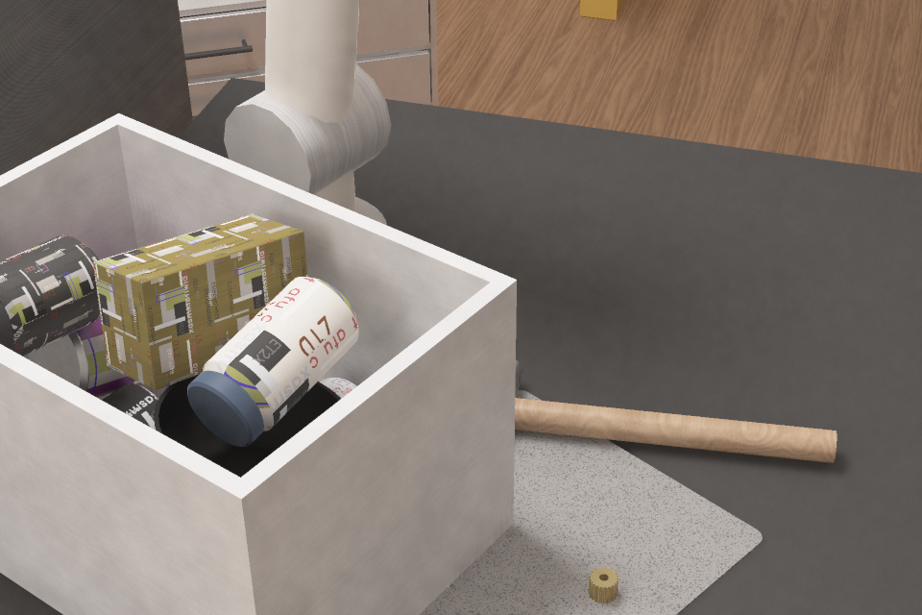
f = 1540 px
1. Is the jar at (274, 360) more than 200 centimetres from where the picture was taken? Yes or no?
no
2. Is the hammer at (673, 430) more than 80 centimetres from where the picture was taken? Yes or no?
yes
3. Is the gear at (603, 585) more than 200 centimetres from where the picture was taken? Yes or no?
no
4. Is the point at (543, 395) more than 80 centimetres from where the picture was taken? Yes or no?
yes
